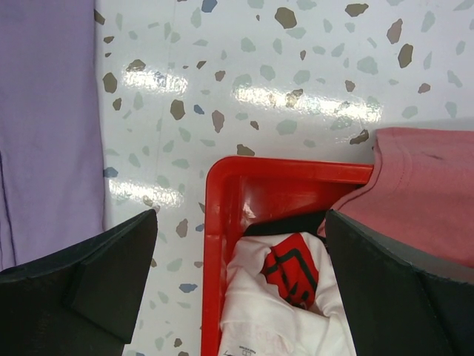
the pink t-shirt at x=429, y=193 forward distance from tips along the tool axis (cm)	4.3
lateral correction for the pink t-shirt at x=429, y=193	right
